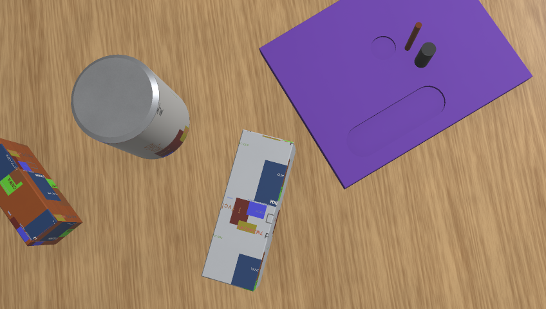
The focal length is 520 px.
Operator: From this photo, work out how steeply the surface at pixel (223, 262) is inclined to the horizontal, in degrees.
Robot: 0
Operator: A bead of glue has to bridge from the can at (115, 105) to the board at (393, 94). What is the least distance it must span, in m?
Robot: 0.09
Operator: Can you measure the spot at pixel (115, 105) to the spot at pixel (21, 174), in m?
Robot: 0.13
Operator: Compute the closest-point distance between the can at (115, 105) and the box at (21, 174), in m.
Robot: 0.08
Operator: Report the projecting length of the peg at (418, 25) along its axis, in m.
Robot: 0.06
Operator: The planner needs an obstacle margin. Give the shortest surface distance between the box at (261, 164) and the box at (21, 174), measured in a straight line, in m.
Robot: 0.14
